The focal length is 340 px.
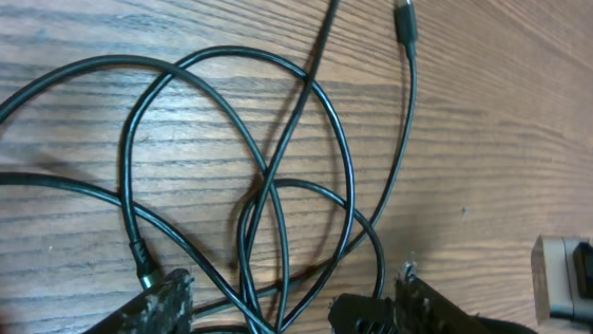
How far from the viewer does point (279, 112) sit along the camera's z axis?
0.638ft

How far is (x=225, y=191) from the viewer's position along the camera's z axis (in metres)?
0.182

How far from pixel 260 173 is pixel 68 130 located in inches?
3.61

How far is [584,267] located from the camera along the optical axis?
6.15 inches

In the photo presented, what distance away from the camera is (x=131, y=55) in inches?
5.89

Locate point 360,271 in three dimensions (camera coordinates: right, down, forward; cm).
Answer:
(4.5, 7.3, 23.9)

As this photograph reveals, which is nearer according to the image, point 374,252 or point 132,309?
point 132,309

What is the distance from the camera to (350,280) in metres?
0.236

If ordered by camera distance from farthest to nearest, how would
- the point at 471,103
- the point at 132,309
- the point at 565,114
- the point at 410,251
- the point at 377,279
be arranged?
the point at 565,114 → the point at 471,103 → the point at 410,251 → the point at 377,279 → the point at 132,309

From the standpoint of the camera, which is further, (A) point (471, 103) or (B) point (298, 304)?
(A) point (471, 103)

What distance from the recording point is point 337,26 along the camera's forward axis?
0.686 ft

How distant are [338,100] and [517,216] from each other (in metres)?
0.259

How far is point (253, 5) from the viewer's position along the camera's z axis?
181mm

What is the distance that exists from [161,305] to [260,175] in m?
0.117

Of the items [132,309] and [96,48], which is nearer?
[132,309]

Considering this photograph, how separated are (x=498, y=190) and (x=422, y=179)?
0.113 m

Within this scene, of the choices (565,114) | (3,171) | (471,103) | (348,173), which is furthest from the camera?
(565,114)

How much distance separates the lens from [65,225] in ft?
0.481

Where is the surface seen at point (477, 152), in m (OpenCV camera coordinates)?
(0.159, -0.012, 0.299)

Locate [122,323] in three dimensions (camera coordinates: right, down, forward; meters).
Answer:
(-0.032, 0.029, 0.064)

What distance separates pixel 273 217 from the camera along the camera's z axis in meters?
0.199

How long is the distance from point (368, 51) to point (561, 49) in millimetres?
279

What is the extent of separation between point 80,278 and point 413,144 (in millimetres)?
220
